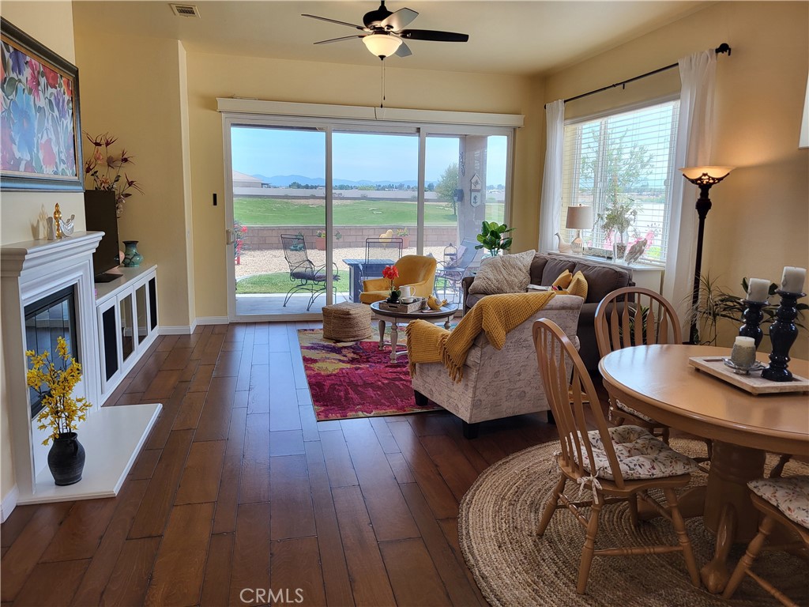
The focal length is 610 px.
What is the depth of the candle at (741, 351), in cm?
252.4
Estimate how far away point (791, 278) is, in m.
2.520
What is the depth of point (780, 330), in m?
2.538
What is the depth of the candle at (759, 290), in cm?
275.5
